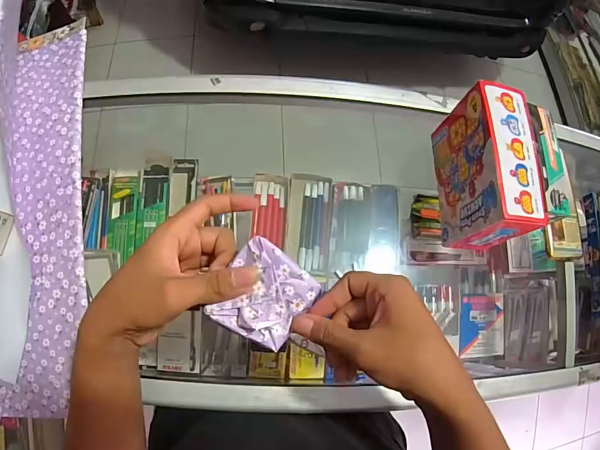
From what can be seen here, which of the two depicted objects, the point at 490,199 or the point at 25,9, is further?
the point at 25,9

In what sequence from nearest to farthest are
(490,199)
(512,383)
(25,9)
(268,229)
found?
(490,199) → (512,383) → (268,229) → (25,9)

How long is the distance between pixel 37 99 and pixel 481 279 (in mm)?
745

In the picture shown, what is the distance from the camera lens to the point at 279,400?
1.196ft

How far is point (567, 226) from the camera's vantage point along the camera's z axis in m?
0.450

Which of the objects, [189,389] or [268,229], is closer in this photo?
[189,389]

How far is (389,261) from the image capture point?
0.615 m

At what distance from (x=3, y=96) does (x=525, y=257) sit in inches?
31.38

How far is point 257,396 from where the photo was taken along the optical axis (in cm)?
36.3

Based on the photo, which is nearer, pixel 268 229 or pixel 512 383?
pixel 512 383

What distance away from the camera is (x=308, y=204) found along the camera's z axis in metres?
0.651

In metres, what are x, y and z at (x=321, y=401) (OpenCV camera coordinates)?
(0.026, 0.177, 0.373)

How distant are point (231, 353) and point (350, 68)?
4.739 ft

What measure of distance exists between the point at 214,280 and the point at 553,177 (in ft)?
1.223

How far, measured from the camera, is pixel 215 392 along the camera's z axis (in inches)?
14.02

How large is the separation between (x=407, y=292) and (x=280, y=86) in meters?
0.291

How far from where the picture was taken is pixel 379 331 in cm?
27.1

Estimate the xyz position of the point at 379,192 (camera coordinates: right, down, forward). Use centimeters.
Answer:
(13.1, -5.4, 64.7)

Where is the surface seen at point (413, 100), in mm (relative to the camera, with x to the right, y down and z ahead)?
(146, -157, 470)

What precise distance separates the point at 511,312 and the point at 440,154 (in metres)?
0.356

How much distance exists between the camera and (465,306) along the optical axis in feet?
1.990

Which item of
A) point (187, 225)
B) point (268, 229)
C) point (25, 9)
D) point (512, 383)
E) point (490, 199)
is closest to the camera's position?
point (187, 225)

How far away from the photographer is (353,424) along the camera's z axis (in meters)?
0.362
